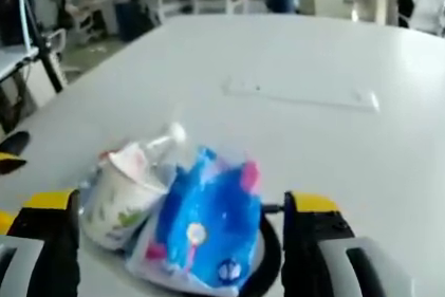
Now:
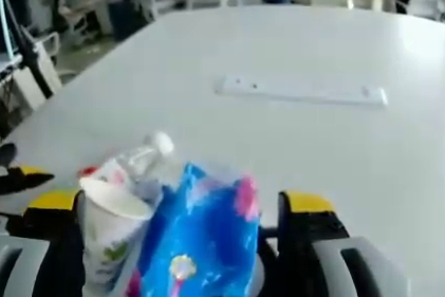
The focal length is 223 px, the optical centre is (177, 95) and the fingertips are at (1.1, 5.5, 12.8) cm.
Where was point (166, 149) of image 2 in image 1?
[180, 137]
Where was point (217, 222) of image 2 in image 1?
[226, 198]
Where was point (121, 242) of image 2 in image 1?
[135, 209]
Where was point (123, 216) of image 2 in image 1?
[142, 184]
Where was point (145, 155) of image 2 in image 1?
[161, 143]
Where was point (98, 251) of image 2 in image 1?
[113, 213]
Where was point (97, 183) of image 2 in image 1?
[121, 160]
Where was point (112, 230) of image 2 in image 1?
[130, 196]
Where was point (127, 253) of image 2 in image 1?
[142, 221]
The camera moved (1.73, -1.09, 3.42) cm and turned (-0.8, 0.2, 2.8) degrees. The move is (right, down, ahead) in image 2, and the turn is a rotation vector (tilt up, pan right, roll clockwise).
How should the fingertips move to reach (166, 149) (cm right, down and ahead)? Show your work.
Match in image 1: (180, 137)
Lens distortion: small
Without the rotation = (180, 137) rotated by (0.8, -0.2, -2.8) degrees = (181, 134)
Parallax in x = 181 - 166 = 15 px
Pixels from centre = 181 - 177 = 4 px
Depth = (focal length * move right - pixels from centre * move ahead) / parallax = (223 * 1.73 - 4 * 3.42) / 15 = (385.79 - 13.68) / 15 = 372.11 / 15 = 24.8 cm
Right of the camera = (x - centre x) * depth / focal length = (166 - 177) * 24.8 / 223 = -1.2 cm
Down from the camera = (y - centre y) * depth / focal length = (149 - 95) * 24.8 / 223 = 6.0 cm
From the fingertips = (right, down, depth) - fingertips = (-1.2, 6.0, 24.8) - (1.1, 5.5, 12.8) = (-2.3, 0.5, 12.0) cm
If I closed now, would that point be between the fingertips? no
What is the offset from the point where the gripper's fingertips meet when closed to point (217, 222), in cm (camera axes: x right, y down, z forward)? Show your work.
Match in image 1: (226, 198)
Lens distortion: too large to triangulate
Depth: about 15.0 cm
Right of the camera: about 3.0 cm
Down from the camera: about 9.8 cm
From the fingertips = (right, down, depth) - fingertips = (3.0, 9.8, 15.0) - (1.1, 5.5, 12.8) = (1.9, 4.3, 2.2) cm
If I closed now, would that point be between the fingertips? no
